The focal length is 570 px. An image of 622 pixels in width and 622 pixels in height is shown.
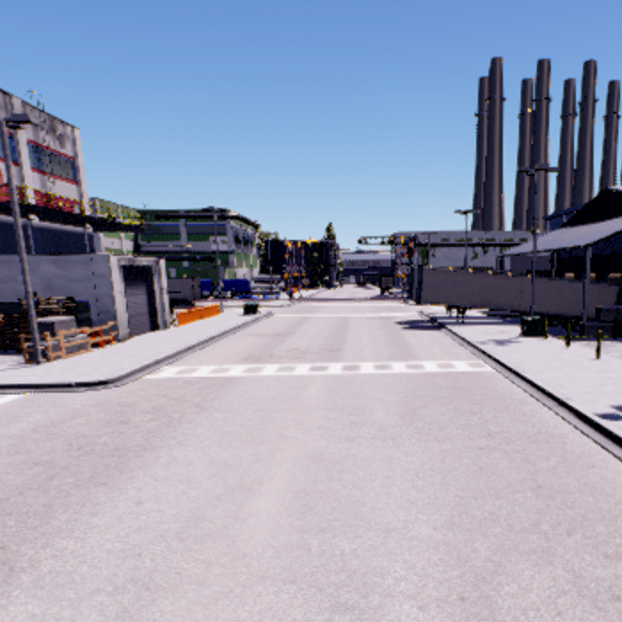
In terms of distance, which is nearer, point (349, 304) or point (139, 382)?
point (139, 382)

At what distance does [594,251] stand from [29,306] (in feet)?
135

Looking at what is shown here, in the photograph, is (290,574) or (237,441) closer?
(290,574)

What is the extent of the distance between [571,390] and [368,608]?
13.4 m

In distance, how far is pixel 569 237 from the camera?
42.6 meters

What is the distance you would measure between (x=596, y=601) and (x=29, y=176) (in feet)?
147

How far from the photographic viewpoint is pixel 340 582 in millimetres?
7224

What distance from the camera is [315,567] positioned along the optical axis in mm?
7675

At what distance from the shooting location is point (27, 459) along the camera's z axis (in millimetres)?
13861

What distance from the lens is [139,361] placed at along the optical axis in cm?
2726

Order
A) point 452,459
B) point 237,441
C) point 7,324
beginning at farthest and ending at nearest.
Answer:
point 7,324 > point 237,441 > point 452,459

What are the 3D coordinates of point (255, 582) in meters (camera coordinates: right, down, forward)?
(-0.76, 3.68, 7.44)

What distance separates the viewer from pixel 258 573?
25.2 ft

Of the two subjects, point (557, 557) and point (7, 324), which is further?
point (7, 324)

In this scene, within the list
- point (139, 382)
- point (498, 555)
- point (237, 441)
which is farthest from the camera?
point (139, 382)

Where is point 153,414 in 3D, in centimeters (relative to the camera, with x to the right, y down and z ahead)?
(-454, 322, 1771)

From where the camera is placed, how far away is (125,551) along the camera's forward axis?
870 cm

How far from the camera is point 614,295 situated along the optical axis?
1626 inches

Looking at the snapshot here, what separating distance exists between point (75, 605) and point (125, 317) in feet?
99.6

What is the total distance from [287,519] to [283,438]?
5.06 m

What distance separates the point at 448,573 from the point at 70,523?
6472 mm

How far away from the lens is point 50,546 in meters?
9.12

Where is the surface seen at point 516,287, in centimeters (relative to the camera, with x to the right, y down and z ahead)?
(1562, -176, 4197)
